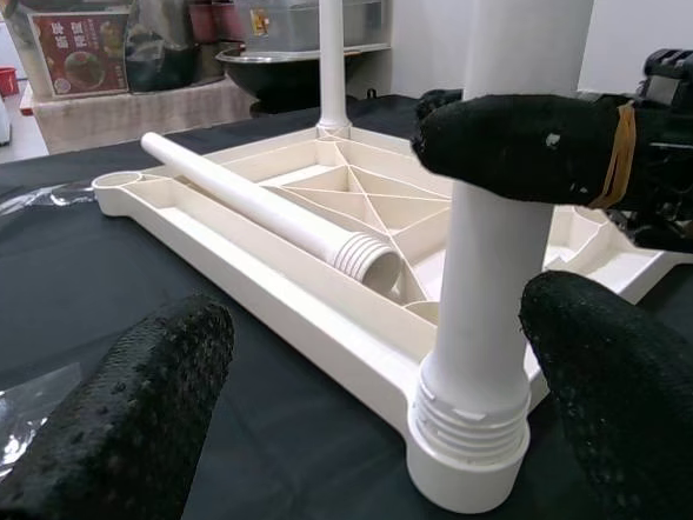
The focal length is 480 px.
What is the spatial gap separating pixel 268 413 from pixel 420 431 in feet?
0.31

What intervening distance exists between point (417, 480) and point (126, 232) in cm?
37.8

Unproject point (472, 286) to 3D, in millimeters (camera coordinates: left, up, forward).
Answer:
(-46, -10, 172)

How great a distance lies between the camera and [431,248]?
39.2cm

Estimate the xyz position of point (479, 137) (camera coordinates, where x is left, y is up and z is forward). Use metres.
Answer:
(-0.037, 0.034, 0.131)

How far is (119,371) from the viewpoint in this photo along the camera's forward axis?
2.66 inches

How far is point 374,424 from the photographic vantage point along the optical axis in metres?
0.26

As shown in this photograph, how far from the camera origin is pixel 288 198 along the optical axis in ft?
1.52

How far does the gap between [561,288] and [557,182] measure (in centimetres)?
6.2

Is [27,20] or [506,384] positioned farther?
[27,20]

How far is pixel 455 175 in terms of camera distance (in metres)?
0.14

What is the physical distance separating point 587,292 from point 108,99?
1247 mm

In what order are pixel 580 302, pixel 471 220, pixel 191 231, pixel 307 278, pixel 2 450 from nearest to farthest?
pixel 580 302 < pixel 471 220 < pixel 2 450 < pixel 307 278 < pixel 191 231

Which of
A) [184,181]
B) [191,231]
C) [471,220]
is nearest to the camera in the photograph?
[471,220]

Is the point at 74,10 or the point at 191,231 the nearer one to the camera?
the point at 191,231

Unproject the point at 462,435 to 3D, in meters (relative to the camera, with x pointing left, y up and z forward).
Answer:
(-0.048, -0.072, 0.191)

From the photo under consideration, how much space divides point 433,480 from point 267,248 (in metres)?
0.22

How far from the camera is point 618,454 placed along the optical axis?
71mm

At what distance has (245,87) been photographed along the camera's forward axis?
107.2 centimetres

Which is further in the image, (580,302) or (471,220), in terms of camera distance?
(471,220)

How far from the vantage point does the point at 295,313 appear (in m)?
0.29

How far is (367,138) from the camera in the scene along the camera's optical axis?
2.217 feet

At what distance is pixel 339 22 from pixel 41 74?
0.79 m
